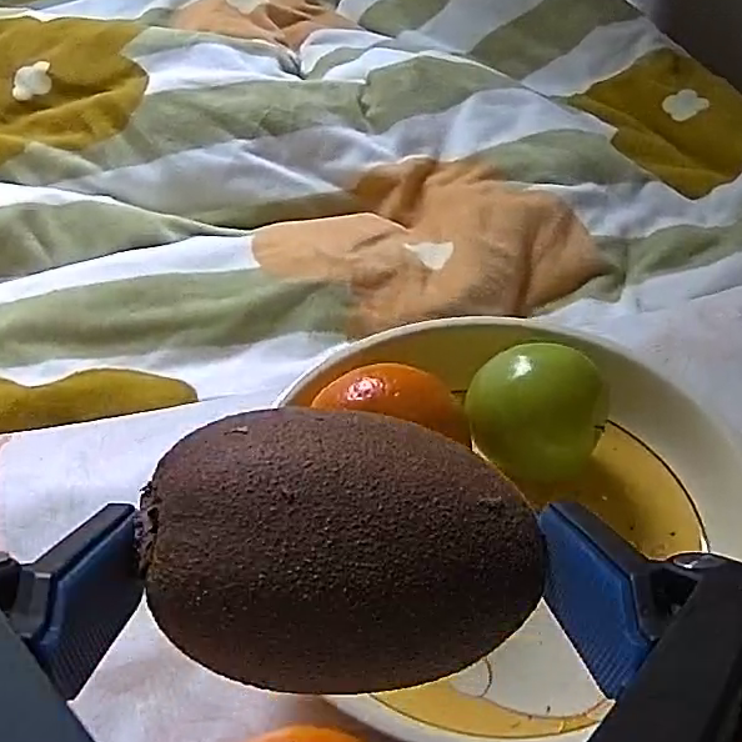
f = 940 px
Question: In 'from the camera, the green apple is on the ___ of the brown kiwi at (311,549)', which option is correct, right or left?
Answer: right

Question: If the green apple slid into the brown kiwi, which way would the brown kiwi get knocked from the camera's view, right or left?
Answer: left

